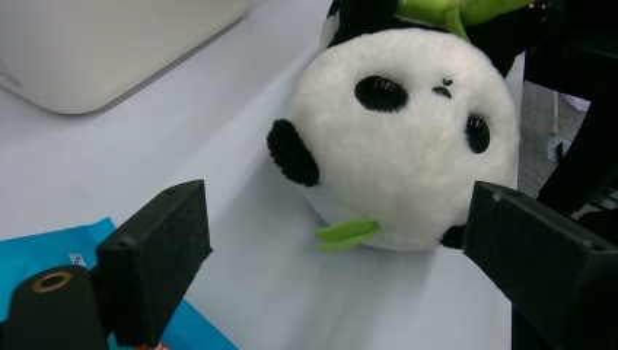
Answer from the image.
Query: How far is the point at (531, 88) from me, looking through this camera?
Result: 1613mm
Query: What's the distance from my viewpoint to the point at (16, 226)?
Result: 193mm
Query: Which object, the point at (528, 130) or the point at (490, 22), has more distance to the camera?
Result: the point at (528, 130)
